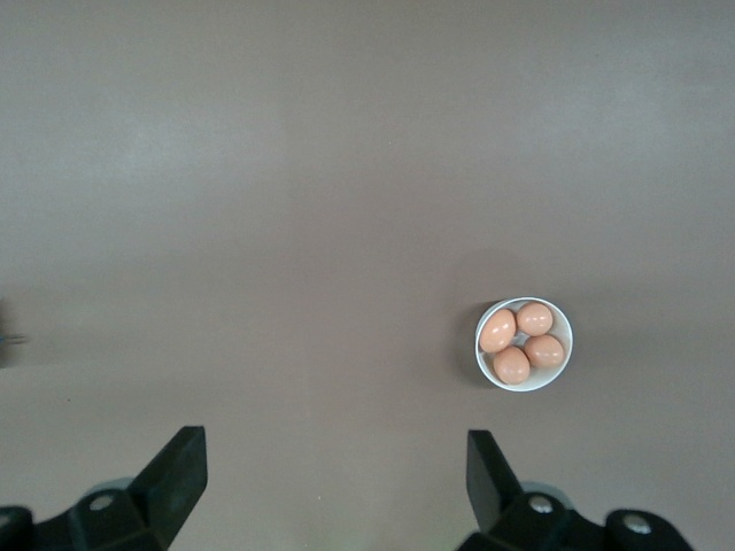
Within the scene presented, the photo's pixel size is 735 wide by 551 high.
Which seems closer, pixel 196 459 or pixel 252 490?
pixel 196 459

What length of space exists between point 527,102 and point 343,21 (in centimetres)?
23.8

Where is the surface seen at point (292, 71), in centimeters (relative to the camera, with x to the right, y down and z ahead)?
(-9.2, -24.3, 52.2)

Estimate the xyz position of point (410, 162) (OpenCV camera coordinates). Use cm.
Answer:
(4.9, -14.0, 54.2)

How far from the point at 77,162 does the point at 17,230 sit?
0.117 m

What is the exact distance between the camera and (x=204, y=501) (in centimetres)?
61.6

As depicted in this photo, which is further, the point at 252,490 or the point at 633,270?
the point at 252,490

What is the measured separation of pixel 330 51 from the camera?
1.702 ft

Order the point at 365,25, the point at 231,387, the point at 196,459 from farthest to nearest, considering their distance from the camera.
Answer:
the point at 231,387 → the point at 365,25 → the point at 196,459

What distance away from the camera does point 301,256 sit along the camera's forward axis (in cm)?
56.0

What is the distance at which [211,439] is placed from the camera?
600 mm

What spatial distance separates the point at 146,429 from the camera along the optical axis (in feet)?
1.954

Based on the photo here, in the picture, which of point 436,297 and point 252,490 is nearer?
point 436,297

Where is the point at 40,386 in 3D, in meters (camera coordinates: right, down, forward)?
(-0.436, 0.144, 0.582)

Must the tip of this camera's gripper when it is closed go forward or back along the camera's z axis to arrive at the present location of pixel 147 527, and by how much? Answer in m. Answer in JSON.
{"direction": "back", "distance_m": 0.053}

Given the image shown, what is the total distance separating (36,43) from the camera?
511 mm

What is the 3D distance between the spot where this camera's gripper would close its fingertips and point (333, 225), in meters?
0.411

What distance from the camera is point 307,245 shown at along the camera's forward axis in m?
0.557

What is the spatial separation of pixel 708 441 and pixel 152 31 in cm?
89.4

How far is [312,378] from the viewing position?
0.588m

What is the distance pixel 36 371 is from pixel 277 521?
15.05 inches

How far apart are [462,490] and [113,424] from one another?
48.7 centimetres

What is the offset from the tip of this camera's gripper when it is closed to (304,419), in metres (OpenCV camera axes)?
(-0.077, 0.132, 0.434)

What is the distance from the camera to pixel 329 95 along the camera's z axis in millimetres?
527

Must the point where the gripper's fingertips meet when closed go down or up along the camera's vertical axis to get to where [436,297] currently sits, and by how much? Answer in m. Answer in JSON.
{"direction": "up", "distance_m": 0.033}

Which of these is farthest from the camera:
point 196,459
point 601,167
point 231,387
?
point 231,387

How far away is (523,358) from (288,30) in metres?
0.480
